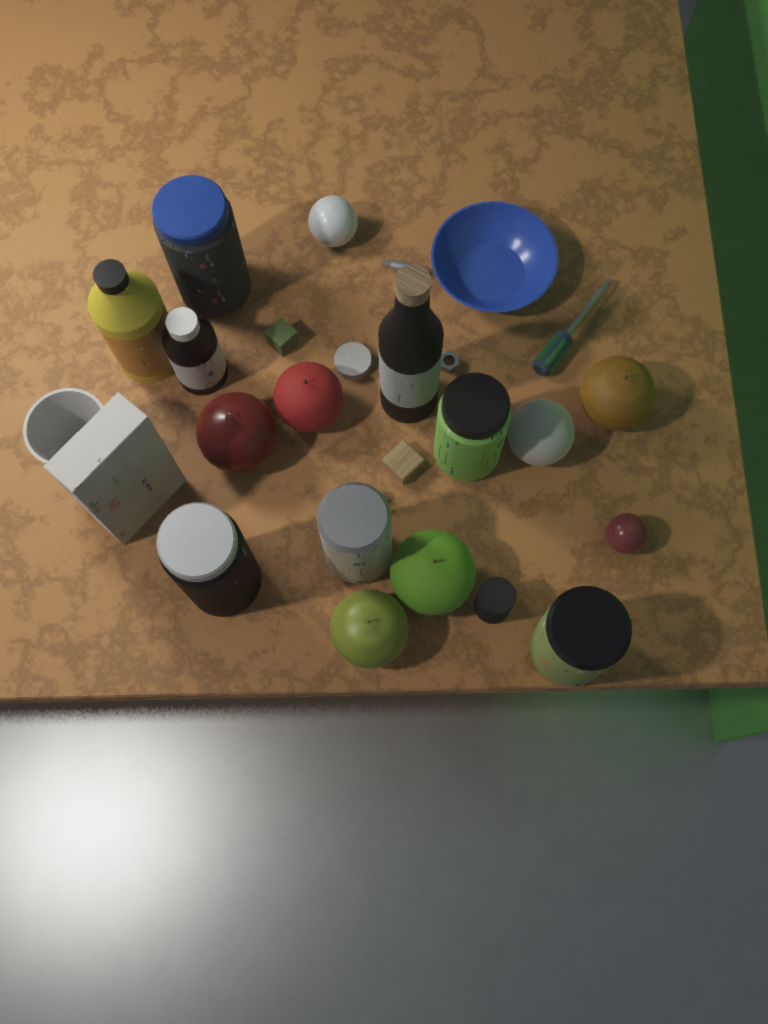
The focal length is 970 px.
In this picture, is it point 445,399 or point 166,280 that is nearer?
point 445,399

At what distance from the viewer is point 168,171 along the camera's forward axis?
110.5 cm

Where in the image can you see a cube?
(282, 337)

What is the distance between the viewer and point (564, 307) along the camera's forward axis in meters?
1.05

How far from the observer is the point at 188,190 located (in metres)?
0.92

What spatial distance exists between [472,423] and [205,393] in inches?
12.00

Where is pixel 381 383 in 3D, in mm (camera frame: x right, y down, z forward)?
(-2, -127, 960)

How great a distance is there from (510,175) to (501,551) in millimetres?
441

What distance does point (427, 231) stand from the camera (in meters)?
1.08

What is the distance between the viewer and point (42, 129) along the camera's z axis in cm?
112.4

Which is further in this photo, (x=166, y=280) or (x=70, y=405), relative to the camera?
(x=166, y=280)

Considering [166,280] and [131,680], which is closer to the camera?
[131,680]

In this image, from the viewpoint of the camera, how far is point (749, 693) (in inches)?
53.89

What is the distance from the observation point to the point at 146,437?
33.80 inches

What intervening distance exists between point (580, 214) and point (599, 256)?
5.6cm

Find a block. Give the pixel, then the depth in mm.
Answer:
[403, 462], 978 mm

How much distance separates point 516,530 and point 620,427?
0.477 feet

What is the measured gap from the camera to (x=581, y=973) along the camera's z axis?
1.42m

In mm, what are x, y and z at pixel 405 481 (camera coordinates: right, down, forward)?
(22, -31, 983)
